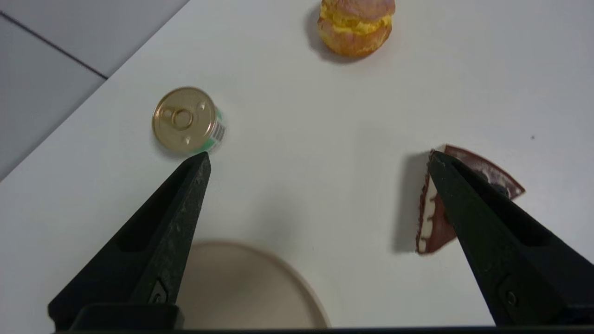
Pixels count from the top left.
From where this photo was taken, how far away is pixel x=350, y=61? I need it in millimetres. Answer: 321
distance from camera to pixel x=108, y=298? I need it in millimetres. Answer: 61
Along the viewing direction, how far away is the small green-labelled tin can near x=188, y=120? I need it in millimetres. Answer: 301
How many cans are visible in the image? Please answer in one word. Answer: One
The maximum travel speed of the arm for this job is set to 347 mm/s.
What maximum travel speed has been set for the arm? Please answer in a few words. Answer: 347 mm/s
Could you check if pixel x=45, y=317 is closer to the camera than 200 millimetres? Answer yes or no. Answer: no
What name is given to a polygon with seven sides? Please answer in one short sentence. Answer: A polygon with seven sides is called a heptagon.
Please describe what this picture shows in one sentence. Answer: The picture shows a white surface, seen between two dark gripper fingers, holding a small can with a ring-pull lid, a slice of what looks like chocolate cake, a cream-filled bun and a round beige object.
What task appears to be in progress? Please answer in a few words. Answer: Possibly picking up tabletop food items.
